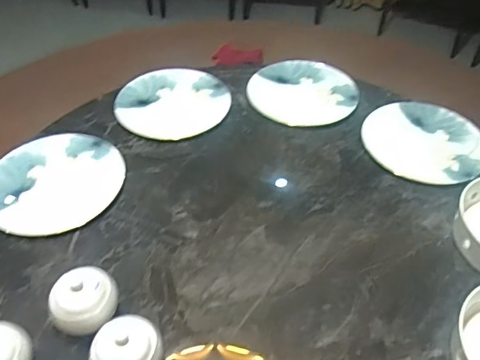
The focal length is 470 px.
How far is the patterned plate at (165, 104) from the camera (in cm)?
117.9
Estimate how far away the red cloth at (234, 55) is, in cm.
136.3
